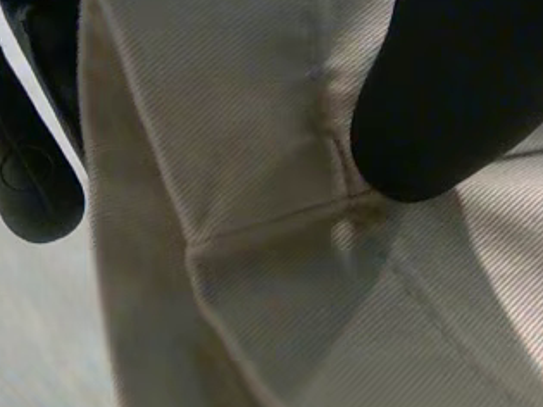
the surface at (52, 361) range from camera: 59.7 cm
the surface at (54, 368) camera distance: 59.6 cm
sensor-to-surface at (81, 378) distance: 60.0 cm
